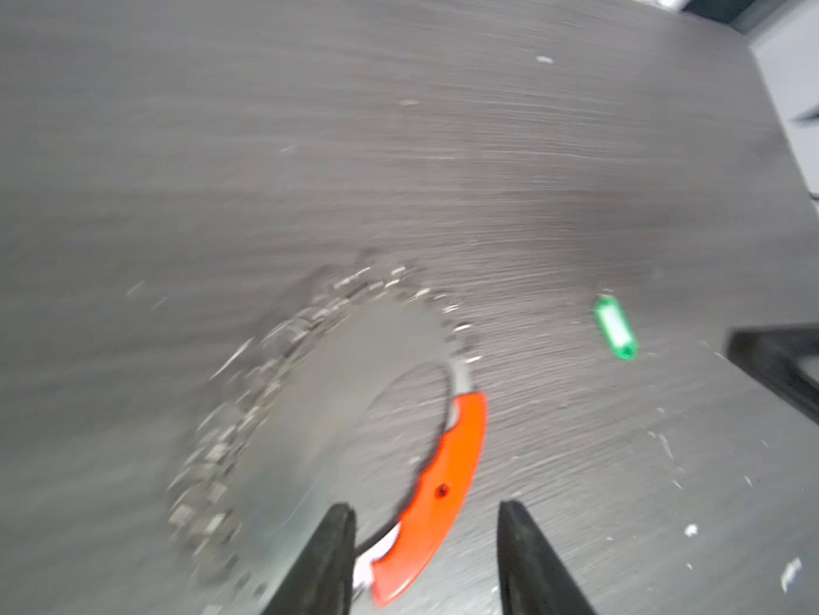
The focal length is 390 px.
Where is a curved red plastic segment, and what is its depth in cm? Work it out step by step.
Position in the image: (426, 521)
Edge pixels: (416, 492), (457, 513)
Apparent size = √((457 - 416)² + (513 - 492)²) = 46 px
Actual size ≈ 2.8 cm
Depth = focal length × actual size / apparent size = 390 × 2.8 / 46 = 23.7 cm
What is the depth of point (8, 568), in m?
0.156
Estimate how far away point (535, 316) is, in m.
0.286
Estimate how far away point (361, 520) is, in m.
0.208
